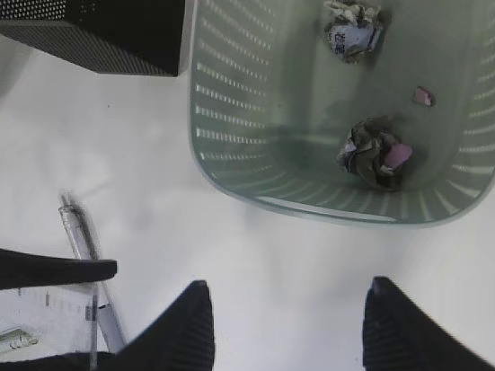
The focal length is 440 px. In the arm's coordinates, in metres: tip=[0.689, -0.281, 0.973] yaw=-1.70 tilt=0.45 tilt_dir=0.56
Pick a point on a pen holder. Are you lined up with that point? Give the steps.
Pen holder: at (106, 36)
Going straight down, the gripper lands at: (359, 215)
Gap right in the picture ≈ -0.135 m
Gap up in the picture ≈ 0.107 m
Picture right, in the arm's axes = (cos(yaw), sin(yaw)) = (cos(-1.70), sin(-1.70)) = (-0.129, -0.992)
Picture up, in the arm's axes = (-sin(yaw), cos(yaw)) = (0.992, -0.129)
Move = gap right * picture right + gap up * picture up = -0.135 * (-0.129, -0.992) + 0.107 * (0.992, -0.129) = (0.124, 0.120) m
New position = tip + move = (0.689, -0.281) + (0.124, 0.120) = (0.813, -0.161) m
Distance to move = sqrt(0.124^2 + 0.120^2) = 0.173 m
Lined up (within 0.02 m)? 0.173 >= 0.02, so no
